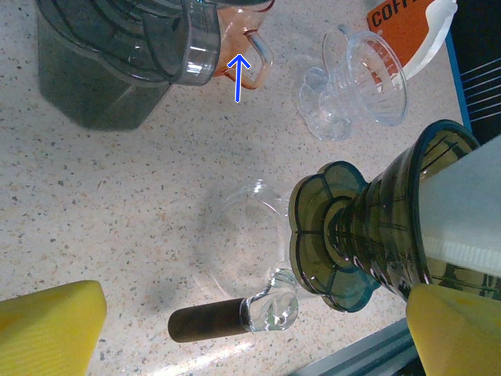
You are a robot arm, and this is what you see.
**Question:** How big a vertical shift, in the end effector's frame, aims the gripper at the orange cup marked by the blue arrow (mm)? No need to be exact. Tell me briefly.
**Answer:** Approximately 54 mm up.

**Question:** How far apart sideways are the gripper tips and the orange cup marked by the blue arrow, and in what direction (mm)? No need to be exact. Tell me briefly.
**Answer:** From here, 15 mm left.

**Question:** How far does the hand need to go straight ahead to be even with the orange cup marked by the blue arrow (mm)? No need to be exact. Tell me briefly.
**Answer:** 231 mm in the pointing direction.

